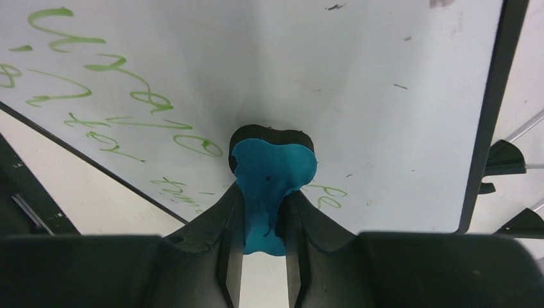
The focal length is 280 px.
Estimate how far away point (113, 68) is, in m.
0.111
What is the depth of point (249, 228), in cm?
13.2
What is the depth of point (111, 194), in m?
0.229
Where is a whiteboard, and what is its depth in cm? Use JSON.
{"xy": [140, 76], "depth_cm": 11.3}
